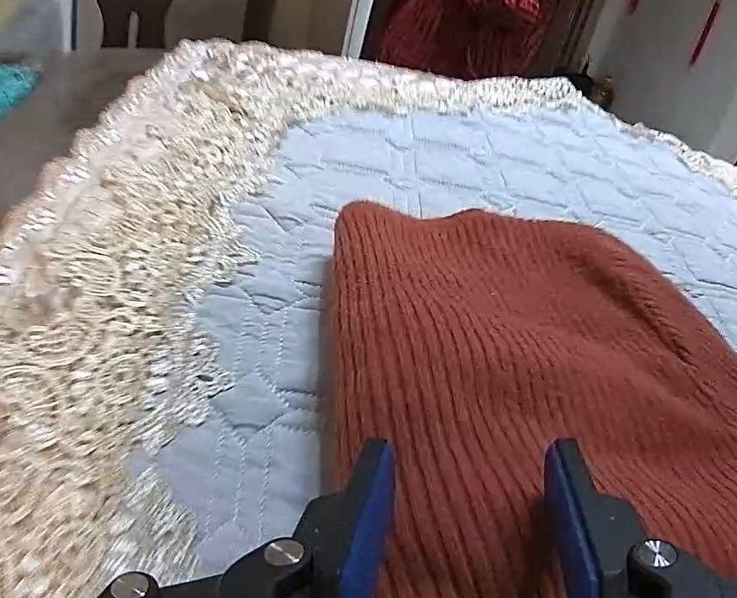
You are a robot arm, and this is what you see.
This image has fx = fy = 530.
* **sensor-to-spot at column 717, row 168 distance:** 498 mm
* **estimated depth of the rust-red ribbed knit garment @ column 526, row 377:** 142 mm
* **pale blue quilted table cover position in the image:** column 474, row 155
* **depth to the spot at column 72, row 370:** 178 mm
